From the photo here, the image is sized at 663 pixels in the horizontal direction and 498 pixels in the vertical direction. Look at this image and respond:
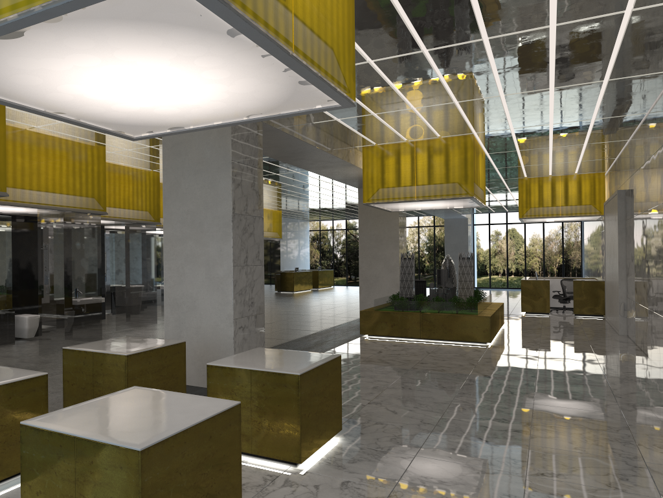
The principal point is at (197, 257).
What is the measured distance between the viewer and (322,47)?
200 inches

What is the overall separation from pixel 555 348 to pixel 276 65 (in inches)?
562

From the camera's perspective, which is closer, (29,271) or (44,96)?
(44,96)

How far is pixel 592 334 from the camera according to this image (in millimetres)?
17514

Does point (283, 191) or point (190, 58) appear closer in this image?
point (190, 58)

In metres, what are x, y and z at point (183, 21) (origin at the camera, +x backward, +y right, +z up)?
(-3.82, -0.09, 1.63)

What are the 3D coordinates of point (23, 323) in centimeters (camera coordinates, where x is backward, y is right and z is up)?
(-1696, -533, -204)

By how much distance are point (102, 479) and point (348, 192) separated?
26.8 metres

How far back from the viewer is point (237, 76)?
196 inches

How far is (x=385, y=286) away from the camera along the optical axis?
22.4m

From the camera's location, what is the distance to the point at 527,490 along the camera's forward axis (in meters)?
5.91

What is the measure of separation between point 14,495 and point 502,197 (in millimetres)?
32925

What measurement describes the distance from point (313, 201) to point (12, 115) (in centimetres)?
2345

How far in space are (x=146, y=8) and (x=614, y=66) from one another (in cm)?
1022

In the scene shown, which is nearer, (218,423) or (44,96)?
(218,423)

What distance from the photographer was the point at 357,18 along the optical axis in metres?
7.85

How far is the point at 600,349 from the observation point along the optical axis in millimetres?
14828

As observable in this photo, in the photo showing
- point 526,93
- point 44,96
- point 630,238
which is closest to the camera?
point 44,96

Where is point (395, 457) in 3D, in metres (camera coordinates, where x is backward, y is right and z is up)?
(-6.92, 2.47, -2.50)

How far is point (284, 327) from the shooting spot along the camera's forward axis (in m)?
20.1

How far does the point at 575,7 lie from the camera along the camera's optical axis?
7.56 metres

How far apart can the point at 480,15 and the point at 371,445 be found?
6.24 m

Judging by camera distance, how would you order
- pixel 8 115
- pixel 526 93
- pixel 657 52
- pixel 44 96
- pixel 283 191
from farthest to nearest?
pixel 283 191, pixel 8 115, pixel 526 93, pixel 657 52, pixel 44 96
